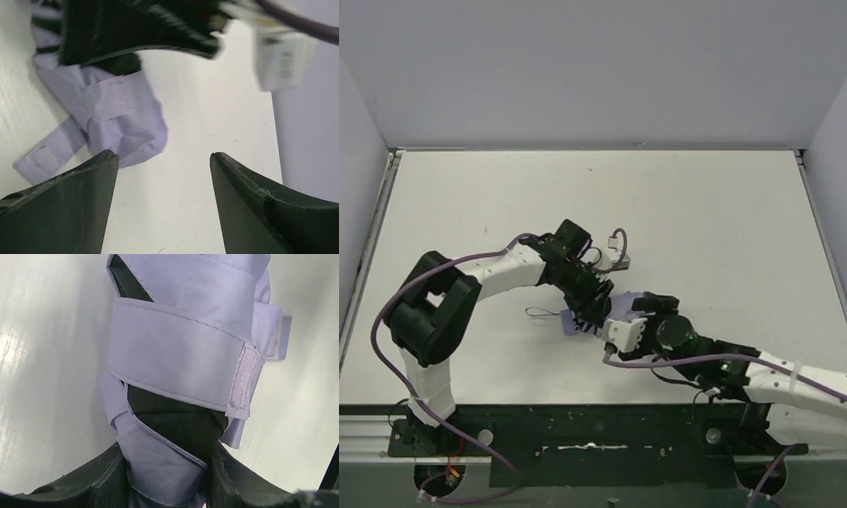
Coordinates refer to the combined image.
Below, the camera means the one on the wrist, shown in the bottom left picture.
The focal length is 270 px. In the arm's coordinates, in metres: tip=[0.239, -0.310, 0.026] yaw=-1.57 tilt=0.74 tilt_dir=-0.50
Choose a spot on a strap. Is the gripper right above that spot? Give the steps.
Strap: pixel (181, 360)
Spot straight below the gripper: (160, 426)
Offset right in the picture ~ -0.012 m (measured in the arm's xy plane; from this camera angle, the point appears right of the landing spot)
Offset up in the picture ~ 0.046 m
Picture right, in the arm's axes = (cos(yaw), sin(yaw)) = (cos(-1.57), sin(-1.57)) = (0.001, -1.000)
Picture up, in the arm's axes = (-sin(yaw), cos(yaw)) = (1.000, 0.001)
Move = offset right * picture right + offset up * picture up = -0.012 * (0.001, -1.000) + 0.046 * (1.000, 0.001) = (0.046, 0.012) m
Target = tip + move = (0.239, -0.310) + (0.046, 0.012) = (0.285, -0.298) m
Distance to move = sqrt(0.046**2 + 0.012**2) = 0.048 m
Lined up (within 0.02 m)? 0.048 >= 0.02, so no
